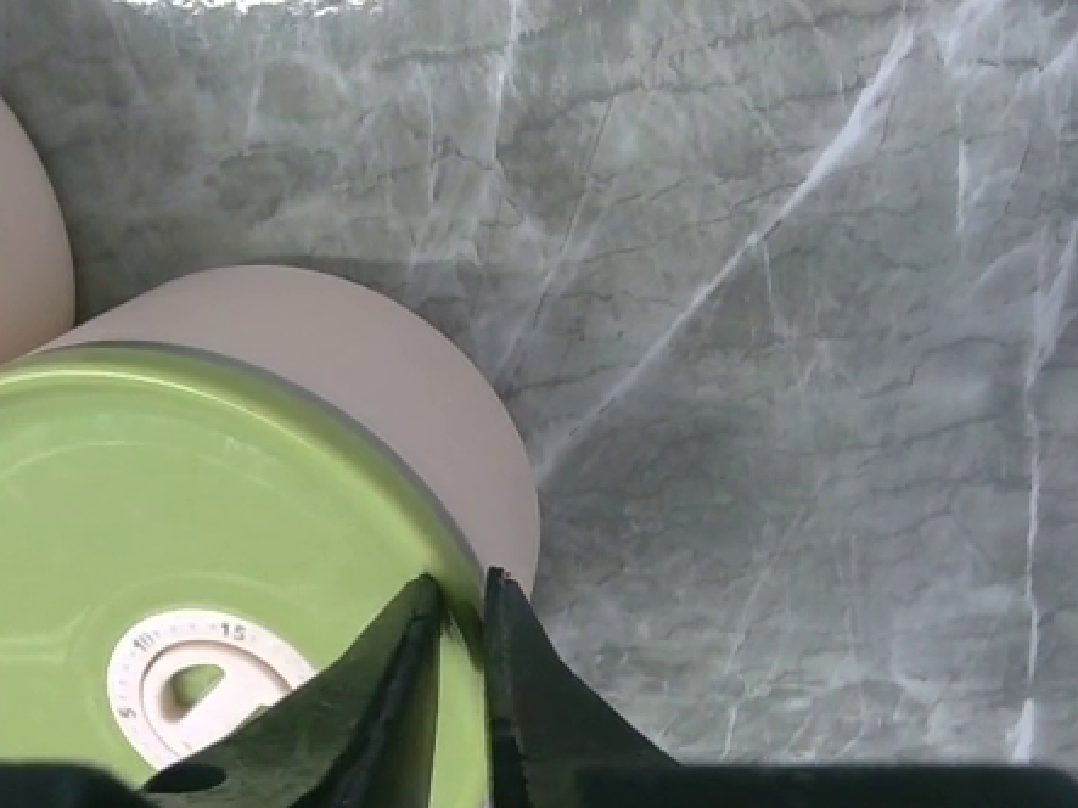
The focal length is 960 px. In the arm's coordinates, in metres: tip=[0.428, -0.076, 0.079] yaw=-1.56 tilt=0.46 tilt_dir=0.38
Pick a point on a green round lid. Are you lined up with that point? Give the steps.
Green round lid: at (115, 543)
Where the gripper would land: (462, 587)
Gap right in the image ≈ -0.057 m
Gap up in the image ≈ 0.005 m
Image right, in the arm's axes = (cos(yaw), sin(yaw)) = (cos(-1.56), sin(-1.56)) = (0.011, -1.000)
Image up, in the arm's axes = (-sin(yaw), cos(yaw)) = (1.000, 0.011)
Move = gap right * image right + gap up * image up = -0.057 * (0.011, -1.000) + 0.005 * (1.000, 0.011) = (0.004, 0.057) m
Target = tip + move = (0.428, -0.076) + (0.004, 0.057) = (0.432, -0.019) m
Distance to move = sqrt(0.004^2 + 0.057^2) = 0.057 m
Lined up (within 0.02 m)? 0.057 >= 0.02, so no
